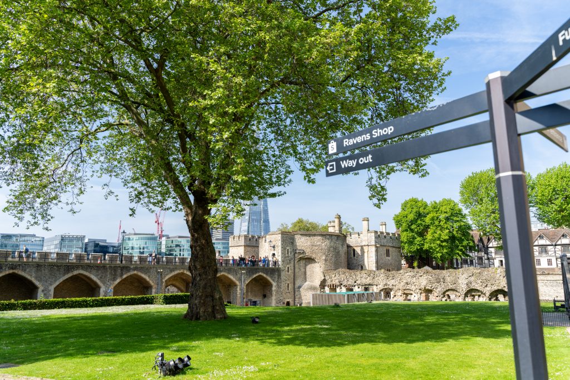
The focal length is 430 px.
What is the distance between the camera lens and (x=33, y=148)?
56.2ft

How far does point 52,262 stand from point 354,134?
36.9 meters

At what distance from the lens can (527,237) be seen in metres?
3.50

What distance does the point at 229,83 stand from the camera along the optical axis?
13844mm

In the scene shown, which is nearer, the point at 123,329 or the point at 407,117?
the point at 407,117

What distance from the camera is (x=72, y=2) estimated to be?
1421 centimetres

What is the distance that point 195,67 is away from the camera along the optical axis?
15.1 meters

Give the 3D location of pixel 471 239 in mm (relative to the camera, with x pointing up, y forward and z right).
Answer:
(-6631, 57094, 24996)

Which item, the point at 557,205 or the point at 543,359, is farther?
the point at 557,205

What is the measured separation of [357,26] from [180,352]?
39.4 ft

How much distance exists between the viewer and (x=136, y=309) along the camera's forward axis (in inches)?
1009

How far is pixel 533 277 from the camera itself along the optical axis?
3.42 meters

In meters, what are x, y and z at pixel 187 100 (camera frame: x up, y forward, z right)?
(3.42, 16.27, -3.70)

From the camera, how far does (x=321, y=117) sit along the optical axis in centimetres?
1585

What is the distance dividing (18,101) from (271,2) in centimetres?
1036

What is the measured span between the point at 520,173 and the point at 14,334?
17.7 meters

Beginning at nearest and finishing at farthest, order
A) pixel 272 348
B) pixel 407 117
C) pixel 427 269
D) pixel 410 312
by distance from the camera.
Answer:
pixel 407 117, pixel 272 348, pixel 410 312, pixel 427 269

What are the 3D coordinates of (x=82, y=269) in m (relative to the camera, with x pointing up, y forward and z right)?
(-6.91, 37.03, -17.61)

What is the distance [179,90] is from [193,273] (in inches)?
312

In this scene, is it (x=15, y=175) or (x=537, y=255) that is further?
(x=537, y=255)

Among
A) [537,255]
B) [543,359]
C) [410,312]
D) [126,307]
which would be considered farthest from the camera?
[537,255]

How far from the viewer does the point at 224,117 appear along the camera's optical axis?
13.8 metres

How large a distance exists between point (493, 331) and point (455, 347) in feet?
12.4
